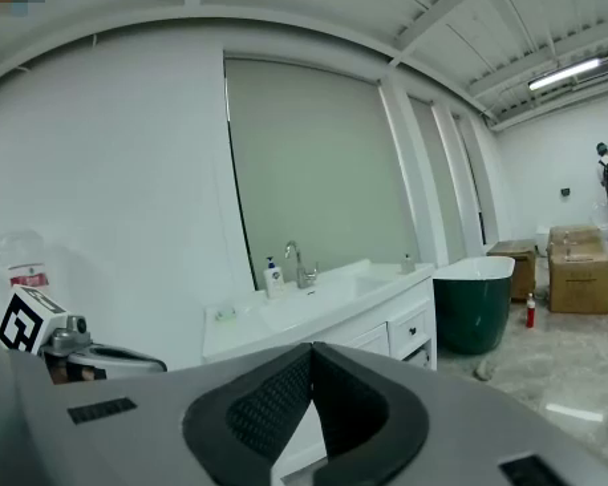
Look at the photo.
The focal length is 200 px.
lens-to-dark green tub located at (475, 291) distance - 0.91 metres
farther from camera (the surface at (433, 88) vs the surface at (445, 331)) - the surface at (433, 88)
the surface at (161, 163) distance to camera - 0.90 metres
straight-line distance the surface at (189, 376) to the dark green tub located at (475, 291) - 1.36 metres
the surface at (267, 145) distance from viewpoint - 1.30 metres
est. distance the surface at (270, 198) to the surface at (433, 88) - 2.75 metres
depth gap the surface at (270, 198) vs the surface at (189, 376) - 1.22 metres
